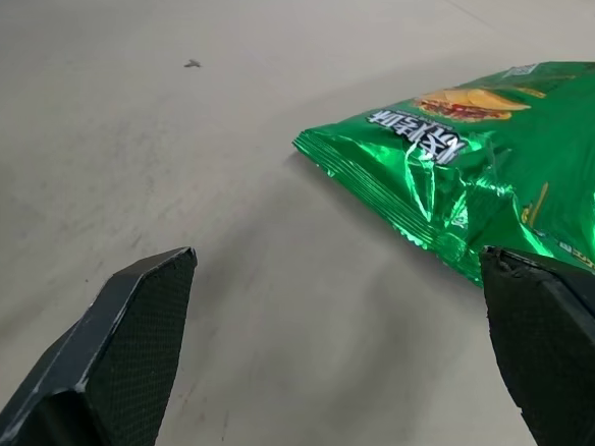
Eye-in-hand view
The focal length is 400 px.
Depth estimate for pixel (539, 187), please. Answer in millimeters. about 138 mm
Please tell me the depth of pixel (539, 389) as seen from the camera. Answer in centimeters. about 7.2 cm
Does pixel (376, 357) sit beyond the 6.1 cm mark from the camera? yes
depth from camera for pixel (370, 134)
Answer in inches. about 6.2 in
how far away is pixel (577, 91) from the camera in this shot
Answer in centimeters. about 16.7 cm
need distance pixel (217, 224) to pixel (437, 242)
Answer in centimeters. about 8.1 cm
